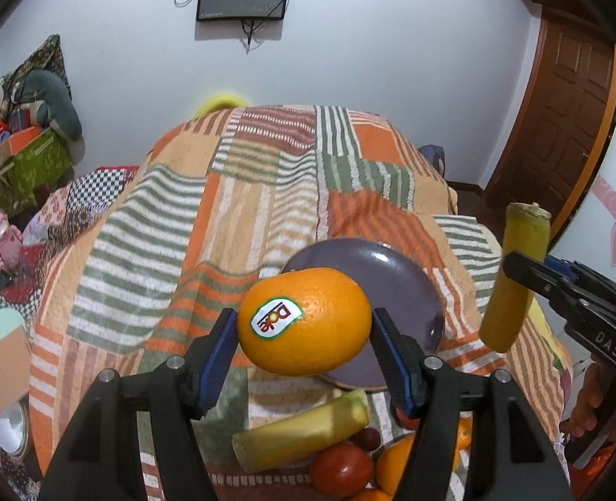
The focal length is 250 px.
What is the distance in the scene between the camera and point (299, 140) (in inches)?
20.29

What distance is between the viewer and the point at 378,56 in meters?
1.030

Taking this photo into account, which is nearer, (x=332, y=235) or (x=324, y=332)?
(x=324, y=332)

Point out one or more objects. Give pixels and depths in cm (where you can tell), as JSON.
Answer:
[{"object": "striped patchwork quilt", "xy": [231, 212], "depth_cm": 35.5}, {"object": "sticker", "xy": [275, 318], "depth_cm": 9.2}, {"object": "purple plate", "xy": [404, 278], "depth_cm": 30.1}, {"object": "wooden door", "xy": [569, 118]}]

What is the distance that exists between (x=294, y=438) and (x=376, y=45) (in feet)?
4.992

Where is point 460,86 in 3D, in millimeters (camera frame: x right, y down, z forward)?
(1021, -1086, 1196)

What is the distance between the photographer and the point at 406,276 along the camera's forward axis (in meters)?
0.302

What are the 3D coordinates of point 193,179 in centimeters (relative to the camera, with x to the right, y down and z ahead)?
(-18.6, -11.5, 37.3)

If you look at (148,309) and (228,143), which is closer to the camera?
(148,309)

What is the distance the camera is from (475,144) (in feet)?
5.169

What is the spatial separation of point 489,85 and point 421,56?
27.07 inches

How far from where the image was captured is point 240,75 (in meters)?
0.992

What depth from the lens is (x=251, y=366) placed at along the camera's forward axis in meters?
0.213

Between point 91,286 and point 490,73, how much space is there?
7.311 ft

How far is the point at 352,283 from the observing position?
0.360ft

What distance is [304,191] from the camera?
385mm

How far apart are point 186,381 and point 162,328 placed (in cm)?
17.3

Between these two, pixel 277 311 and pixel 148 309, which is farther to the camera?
pixel 148 309
